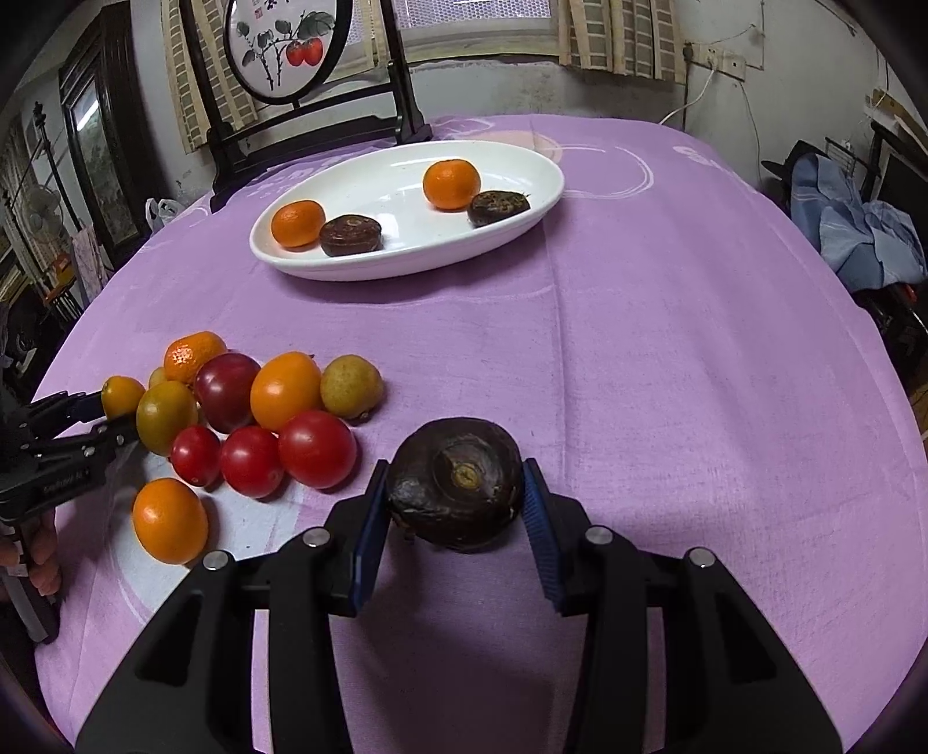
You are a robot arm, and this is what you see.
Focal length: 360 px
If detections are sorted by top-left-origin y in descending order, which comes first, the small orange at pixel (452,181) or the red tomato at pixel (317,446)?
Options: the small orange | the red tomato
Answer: the red tomato
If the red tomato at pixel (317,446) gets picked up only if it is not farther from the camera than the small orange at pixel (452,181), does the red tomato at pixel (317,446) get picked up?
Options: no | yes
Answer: yes
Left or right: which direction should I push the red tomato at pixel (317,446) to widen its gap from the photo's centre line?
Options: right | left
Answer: left
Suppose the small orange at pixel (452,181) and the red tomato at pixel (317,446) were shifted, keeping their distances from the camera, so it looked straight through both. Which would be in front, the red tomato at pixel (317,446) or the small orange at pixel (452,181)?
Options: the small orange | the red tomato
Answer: the red tomato
